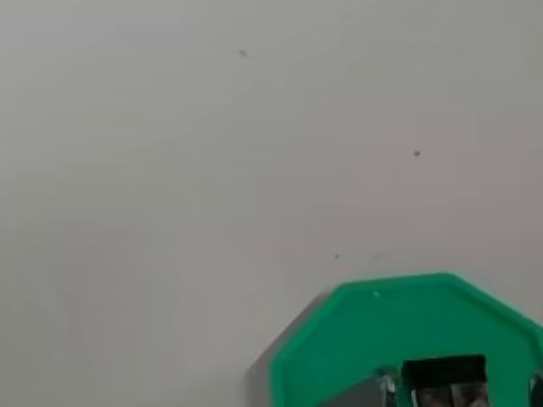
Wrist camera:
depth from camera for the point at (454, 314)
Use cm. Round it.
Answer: It's 14 cm away.
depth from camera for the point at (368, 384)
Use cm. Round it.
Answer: It's 10 cm away.
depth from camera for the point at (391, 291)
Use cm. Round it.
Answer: It's 14 cm away.
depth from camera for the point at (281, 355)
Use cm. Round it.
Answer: It's 14 cm away.
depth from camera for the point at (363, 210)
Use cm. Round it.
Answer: It's 16 cm away.
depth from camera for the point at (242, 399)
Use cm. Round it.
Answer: It's 14 cm away.
